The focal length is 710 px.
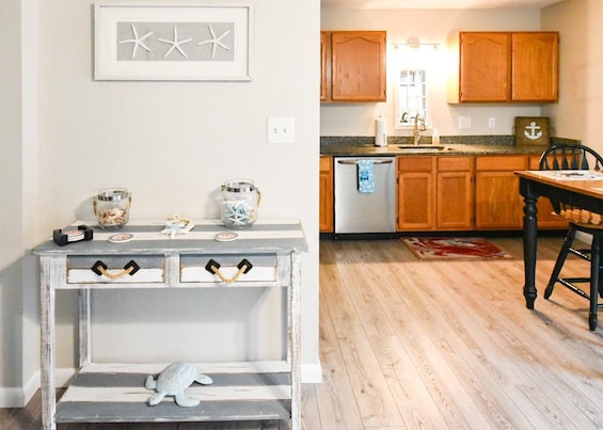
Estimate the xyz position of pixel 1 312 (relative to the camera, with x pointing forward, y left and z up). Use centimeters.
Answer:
(290, 122, -39)

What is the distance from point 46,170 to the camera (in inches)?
118

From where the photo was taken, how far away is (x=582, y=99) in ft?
20.7

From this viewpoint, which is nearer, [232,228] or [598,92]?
[232,228]

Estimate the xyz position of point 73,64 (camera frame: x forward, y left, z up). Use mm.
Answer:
(2946, 945, 623)

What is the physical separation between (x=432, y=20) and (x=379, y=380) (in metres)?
4.72

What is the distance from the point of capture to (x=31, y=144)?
2.90m

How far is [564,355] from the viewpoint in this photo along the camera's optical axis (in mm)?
3518

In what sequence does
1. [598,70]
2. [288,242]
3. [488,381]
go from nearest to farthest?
[288,242], [488,381], [598,70]

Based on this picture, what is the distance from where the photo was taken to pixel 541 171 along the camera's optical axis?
4.40 meters

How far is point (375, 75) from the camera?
6765 millimetres

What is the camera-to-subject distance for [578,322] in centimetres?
403

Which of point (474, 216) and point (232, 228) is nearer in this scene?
point (232, 228)

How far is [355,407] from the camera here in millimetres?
2919

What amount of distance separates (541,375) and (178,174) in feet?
6.22

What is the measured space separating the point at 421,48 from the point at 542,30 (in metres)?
1.25

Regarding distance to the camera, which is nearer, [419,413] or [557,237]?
[419,413]

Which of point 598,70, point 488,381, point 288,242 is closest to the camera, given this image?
point 288,242

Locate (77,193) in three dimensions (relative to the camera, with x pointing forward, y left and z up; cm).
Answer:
(301, 95, 9)

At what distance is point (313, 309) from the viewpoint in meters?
3.10

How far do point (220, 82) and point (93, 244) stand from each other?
885mm

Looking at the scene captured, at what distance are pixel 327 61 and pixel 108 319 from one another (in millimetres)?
4305

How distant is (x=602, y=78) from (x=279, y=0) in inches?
157
